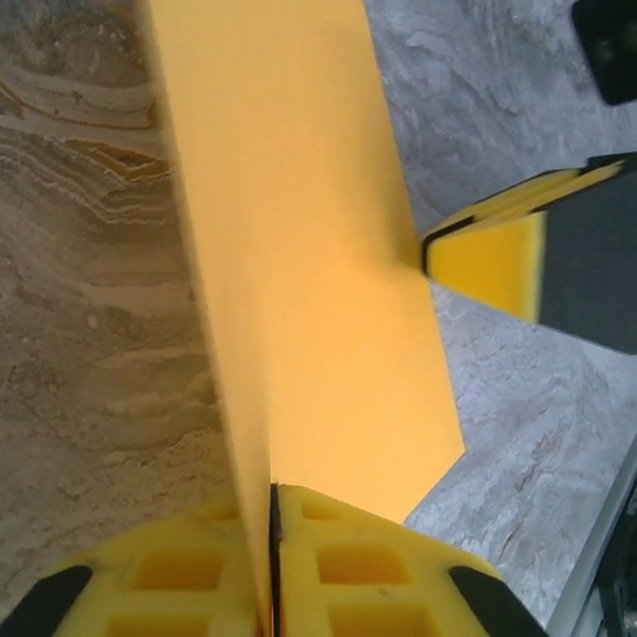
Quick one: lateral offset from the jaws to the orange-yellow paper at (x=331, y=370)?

19 millimetres to the right

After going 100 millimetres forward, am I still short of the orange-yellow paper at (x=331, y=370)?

no

